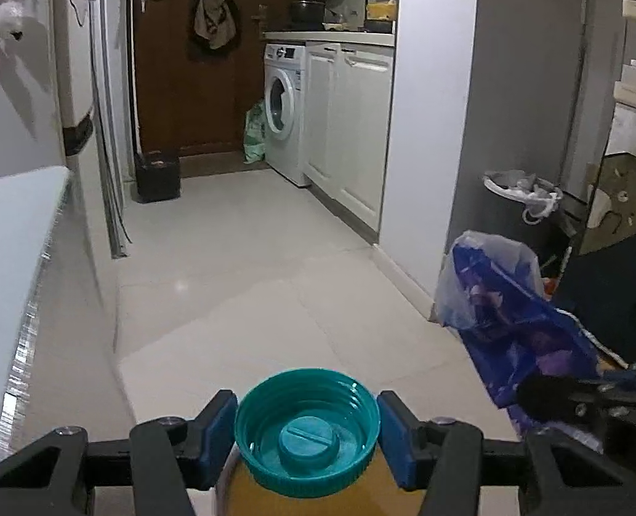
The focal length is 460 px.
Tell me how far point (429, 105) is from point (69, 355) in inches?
52.77

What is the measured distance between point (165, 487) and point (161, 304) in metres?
1.607

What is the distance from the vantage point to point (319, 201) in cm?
250.2

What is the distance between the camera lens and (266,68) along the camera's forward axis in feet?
9.129

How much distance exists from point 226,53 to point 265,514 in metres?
3.027

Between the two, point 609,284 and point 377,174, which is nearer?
point 609,284

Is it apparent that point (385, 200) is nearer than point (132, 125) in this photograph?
Yes

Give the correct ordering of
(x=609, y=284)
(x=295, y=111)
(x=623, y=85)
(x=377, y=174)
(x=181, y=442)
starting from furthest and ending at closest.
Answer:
(x=295, y=111), (x=377, y=174), (x=609, y=284), (x=623, y=85), (x=181, y=442)

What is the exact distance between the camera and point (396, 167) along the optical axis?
165.2cm

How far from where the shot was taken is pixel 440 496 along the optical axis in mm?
69

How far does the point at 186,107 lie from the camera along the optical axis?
2.968m

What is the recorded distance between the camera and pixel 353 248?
6.611ft

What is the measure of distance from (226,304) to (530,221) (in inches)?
41.00

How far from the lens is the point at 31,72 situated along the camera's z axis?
0.841 meters

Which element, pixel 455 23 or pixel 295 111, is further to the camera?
pixel 295 111

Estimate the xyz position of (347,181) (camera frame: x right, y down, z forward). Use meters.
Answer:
(0.137, -0.354, 2.113)

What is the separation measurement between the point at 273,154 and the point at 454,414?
220.2cm

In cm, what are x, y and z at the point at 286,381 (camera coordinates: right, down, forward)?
(-1.1, 4.2, 15.2)

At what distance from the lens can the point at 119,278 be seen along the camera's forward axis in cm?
171.2

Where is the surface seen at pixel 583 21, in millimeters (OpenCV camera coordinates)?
(778, -713, 1062)

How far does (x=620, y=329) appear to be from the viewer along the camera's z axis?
0.935 m

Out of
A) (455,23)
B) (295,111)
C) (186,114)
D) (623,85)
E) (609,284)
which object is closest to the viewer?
(623,85)

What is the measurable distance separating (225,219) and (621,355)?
184.7 cm
